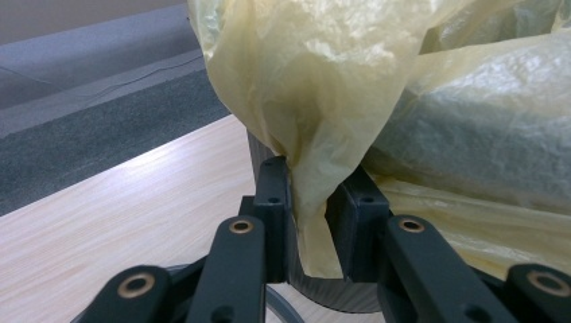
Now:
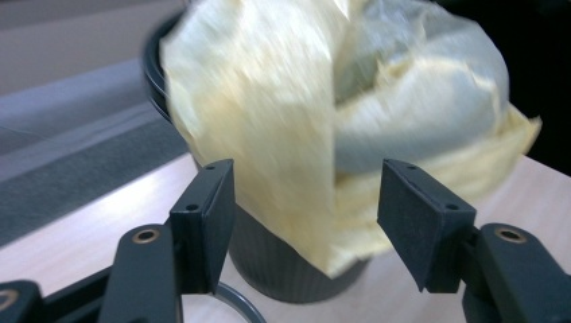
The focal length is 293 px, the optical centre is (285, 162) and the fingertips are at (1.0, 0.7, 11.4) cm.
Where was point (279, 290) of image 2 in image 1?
[325, 294]
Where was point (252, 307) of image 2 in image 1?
[290, 308]
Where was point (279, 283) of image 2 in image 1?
[328, 289]
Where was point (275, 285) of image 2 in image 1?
[322, 291]
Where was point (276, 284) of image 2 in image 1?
[327, 291]
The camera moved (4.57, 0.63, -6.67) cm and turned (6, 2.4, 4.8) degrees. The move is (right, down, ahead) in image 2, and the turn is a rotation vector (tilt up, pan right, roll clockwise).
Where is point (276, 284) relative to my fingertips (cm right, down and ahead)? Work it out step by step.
Same point in image 1: (327, 291)
Lens distortion: small
With the camera's turn undone = (327, 291) rotated by (-6, -2.4, -4.8) degrees = (329, 325)
Parallax in x = 329 − 276 = 53 px
Pixels from centre = 329 − 285 = 44 px
Depth = (focal length × move right − pixels from centre × move ahead) / parallax = (293 × 4.57 − 44 × (-6.67)) / 53 = (1339.01 − (-293.48)) / 53 = 1632.49 / 53 = 30.8 cm
Right of the camera ≈ -0.9 cm
Down from the camera ≈ 13.0 cm
From the fingertips = (right, down, depth) − fingertips = (-0.9, 13.0, 30.8) − (1.0, 0.7, 11.4) = (-1.9, 12.3, 19.4) cm
Is that point where the fingertips would close? no
